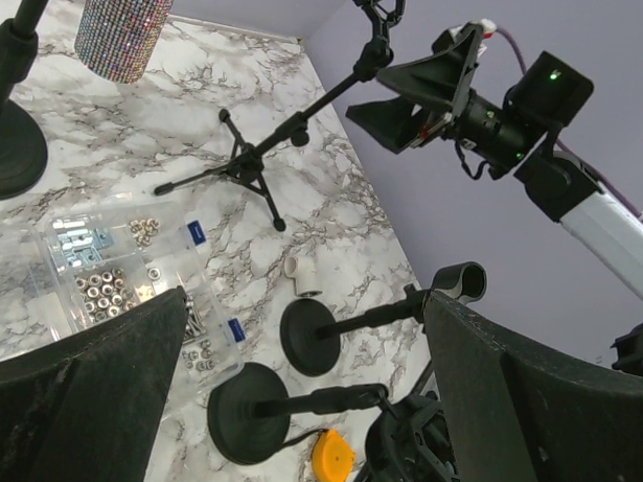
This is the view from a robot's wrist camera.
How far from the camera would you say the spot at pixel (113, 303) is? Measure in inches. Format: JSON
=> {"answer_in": 15.4}
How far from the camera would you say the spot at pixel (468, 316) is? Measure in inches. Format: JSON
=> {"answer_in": 4.4}
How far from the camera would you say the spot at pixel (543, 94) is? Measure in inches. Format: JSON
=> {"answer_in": 16.9}
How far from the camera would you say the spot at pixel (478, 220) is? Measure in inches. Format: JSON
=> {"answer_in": 32.9}
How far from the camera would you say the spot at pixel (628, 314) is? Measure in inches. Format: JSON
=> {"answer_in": 29.1}
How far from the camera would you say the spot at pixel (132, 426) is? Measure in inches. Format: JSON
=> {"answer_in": 4.1}
